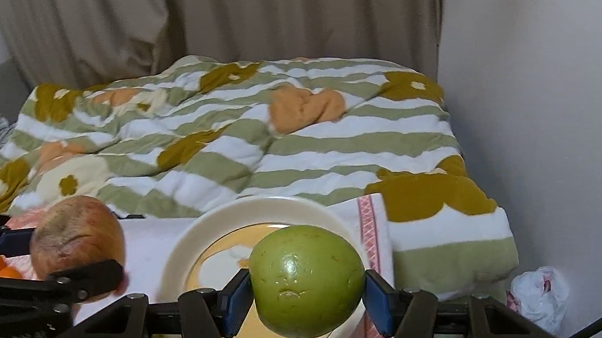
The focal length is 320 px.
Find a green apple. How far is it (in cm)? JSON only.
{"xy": [306, 273], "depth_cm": 11.7}
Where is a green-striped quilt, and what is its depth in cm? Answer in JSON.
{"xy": [181, 141], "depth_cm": 80.5}
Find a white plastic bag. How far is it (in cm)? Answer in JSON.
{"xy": [540, 292], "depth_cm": 50.5}
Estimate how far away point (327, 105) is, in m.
0.864
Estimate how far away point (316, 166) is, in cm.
72.9
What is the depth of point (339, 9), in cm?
115.1
